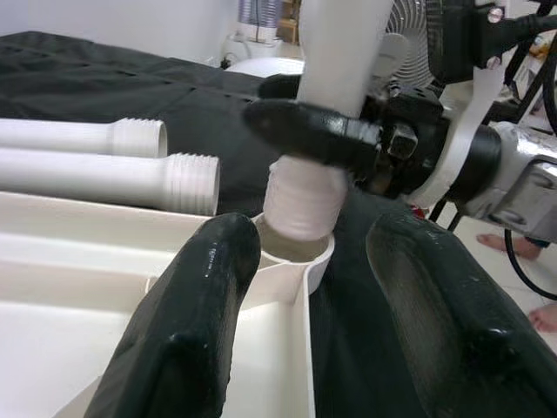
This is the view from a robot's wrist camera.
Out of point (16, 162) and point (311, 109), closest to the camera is point (311, 109).
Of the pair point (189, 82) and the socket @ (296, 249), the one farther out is point (189, 82).
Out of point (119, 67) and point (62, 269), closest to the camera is point (62, 269).
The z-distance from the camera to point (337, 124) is 17 centimeters.
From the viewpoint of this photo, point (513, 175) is 19 centimeters away.
